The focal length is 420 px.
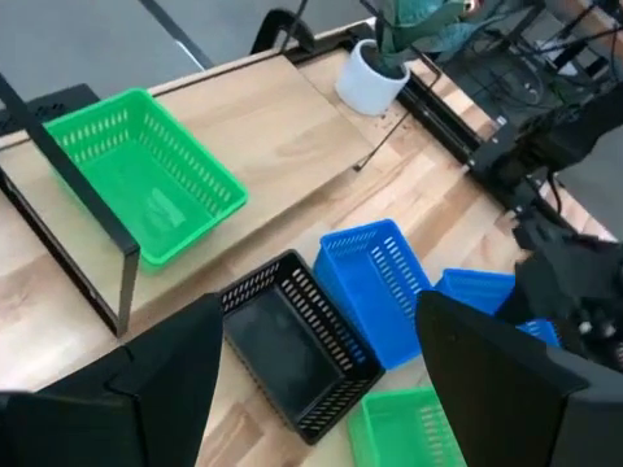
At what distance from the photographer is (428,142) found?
754 mm

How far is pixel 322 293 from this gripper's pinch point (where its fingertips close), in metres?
0.334

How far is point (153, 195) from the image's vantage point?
0.396m

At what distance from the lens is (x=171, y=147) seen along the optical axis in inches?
15.60

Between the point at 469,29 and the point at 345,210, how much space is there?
31.8 cm

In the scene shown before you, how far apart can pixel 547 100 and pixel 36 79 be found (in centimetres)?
273.7

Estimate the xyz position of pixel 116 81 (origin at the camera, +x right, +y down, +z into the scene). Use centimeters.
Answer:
(-76.5, -59.8, 159.5)

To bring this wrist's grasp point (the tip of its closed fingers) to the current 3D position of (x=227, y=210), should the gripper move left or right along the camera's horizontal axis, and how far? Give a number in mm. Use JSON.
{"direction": "left", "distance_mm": 74}

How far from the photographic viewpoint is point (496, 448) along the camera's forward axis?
0.076m

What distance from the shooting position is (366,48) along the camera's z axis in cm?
68.1

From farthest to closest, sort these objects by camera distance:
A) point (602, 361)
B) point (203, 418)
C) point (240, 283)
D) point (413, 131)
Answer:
point (413, 131), point (240, 283), point (602, 361), point (203, 418)

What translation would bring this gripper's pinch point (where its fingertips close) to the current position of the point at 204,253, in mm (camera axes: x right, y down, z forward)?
(-108, 0, 299)

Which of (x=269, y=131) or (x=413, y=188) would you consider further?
(x=413, y=188)

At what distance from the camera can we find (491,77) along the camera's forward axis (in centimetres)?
254.4

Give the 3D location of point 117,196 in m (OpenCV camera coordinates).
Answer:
(-0.182, -0.035, 0.381)

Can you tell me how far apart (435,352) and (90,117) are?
366mm

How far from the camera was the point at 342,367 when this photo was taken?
459 mm

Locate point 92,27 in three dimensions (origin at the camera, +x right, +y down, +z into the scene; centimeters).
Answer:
(-91.1, -85.8, 168.6)

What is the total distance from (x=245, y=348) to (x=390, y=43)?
475mm

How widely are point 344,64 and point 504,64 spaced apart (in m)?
2.361

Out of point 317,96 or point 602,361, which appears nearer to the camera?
point 602,361

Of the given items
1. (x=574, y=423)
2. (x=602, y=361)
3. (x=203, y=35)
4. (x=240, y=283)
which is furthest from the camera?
(x=203, y=35)

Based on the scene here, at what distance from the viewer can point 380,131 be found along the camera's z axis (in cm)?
70.9

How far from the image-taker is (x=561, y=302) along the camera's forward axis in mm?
289

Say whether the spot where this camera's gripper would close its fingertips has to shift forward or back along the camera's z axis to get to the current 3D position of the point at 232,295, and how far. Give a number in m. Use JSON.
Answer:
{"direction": "forward", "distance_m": 0.302}

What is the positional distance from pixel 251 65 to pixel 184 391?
57.1cm

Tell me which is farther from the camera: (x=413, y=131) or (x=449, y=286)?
(x=413, y=131)
